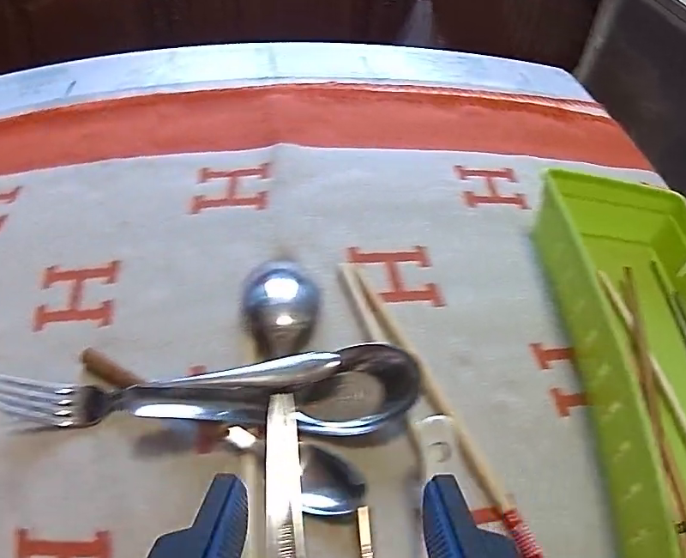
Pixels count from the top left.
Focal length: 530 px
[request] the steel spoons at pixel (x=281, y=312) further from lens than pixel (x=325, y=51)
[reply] No.
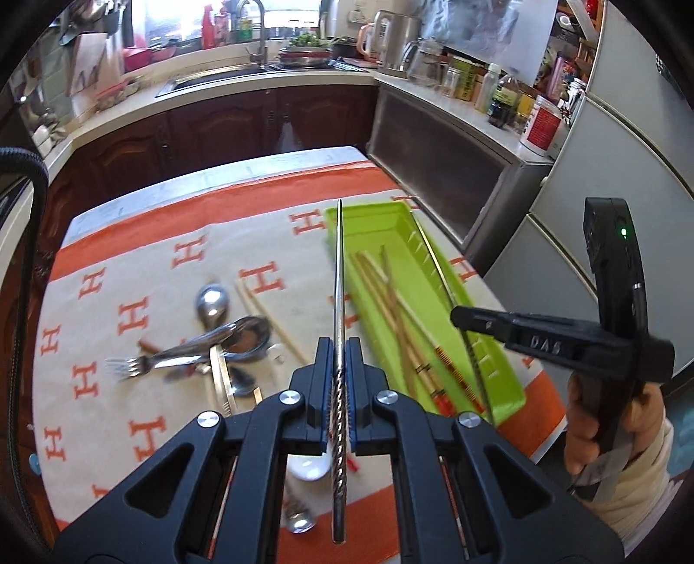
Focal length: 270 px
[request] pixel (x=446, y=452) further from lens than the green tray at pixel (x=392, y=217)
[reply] No.
